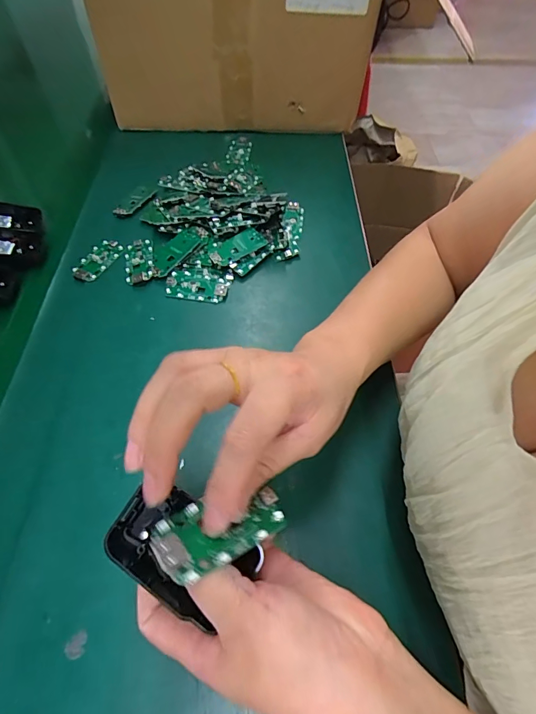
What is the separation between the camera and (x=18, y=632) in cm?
25.1

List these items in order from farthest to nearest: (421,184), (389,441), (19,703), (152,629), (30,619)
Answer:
1. (421,184)
2. (389,441)
3. (30,619)
4. (19,703)
5. (152,629)

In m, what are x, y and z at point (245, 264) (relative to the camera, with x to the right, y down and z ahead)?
(-0.025, -0.101, 0.430)

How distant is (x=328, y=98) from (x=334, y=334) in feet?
1.541

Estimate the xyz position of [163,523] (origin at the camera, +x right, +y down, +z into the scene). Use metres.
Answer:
(-0.046, 0.074, 0.174)

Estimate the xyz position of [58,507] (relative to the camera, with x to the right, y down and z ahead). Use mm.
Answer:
(-157, 113, 293)

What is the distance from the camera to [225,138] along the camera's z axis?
23.19 inches

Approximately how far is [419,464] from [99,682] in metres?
0.232

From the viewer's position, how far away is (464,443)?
0.580 feet

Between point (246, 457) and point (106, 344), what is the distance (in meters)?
0.263

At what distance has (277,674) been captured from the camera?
14.8 centimetres

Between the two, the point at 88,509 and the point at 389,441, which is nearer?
the point at 88,509

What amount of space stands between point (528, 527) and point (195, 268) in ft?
1.222

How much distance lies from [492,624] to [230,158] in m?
0.574

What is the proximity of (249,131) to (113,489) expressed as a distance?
538 millimetres

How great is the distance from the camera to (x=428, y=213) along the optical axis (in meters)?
0.976

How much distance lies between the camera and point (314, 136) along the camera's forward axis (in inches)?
23.48

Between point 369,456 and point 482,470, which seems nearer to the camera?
point 482,470

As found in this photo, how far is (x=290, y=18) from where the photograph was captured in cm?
48.1

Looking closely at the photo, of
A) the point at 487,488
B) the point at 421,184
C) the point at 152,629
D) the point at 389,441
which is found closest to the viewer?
the point at 487,488

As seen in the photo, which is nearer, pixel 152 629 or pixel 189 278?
pixel 152 629

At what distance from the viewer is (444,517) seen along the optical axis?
18.3cm

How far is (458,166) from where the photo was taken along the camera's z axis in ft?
6.815
